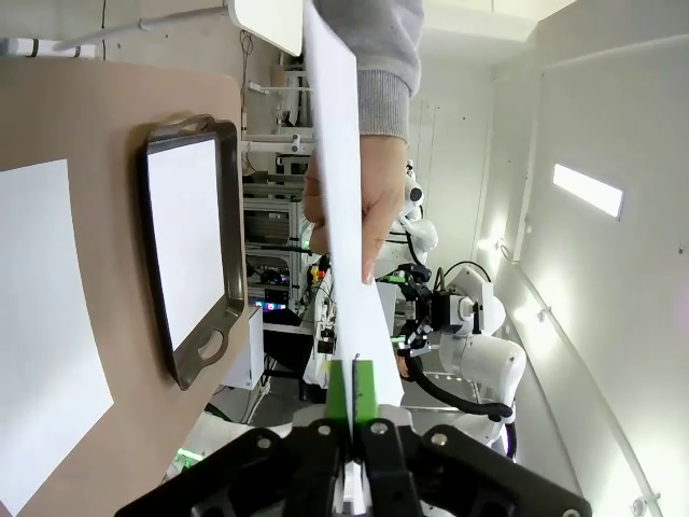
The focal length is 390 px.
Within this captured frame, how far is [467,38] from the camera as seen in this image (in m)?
3.59

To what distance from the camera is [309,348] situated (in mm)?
2727

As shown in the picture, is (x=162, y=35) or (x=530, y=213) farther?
(x=530, y=213)

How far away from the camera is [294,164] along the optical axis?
3.97 m

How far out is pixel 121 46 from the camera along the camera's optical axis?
141.0 centimetres

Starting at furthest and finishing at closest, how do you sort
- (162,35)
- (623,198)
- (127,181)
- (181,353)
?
(623,198) > (162,35) > (181,353) > (127,181)

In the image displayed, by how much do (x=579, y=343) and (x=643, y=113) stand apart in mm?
1680

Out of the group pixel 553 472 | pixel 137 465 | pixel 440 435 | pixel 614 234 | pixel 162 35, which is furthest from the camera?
pixel 553 472

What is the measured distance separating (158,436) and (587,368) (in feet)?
8.91

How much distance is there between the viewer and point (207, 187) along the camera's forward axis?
62.4cm

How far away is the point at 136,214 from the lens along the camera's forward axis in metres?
0.44

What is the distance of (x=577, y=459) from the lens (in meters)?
2.12

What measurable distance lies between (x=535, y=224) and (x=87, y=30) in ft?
12.52

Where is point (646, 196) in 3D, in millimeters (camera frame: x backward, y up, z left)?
(-1747, 369, -1773)

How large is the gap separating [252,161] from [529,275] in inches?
112.98

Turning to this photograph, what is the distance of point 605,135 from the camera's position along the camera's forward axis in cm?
217.6

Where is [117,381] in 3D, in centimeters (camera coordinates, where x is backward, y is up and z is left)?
(-41.8, -15.4, 28.4)

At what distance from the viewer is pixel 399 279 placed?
24.32 inches

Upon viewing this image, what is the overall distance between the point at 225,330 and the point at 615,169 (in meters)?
2.57

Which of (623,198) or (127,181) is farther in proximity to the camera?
(623,198)

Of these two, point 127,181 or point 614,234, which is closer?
point 127,181

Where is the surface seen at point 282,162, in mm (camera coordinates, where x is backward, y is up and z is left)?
(-3990, 1033, 630)

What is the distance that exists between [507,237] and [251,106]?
10.388ft
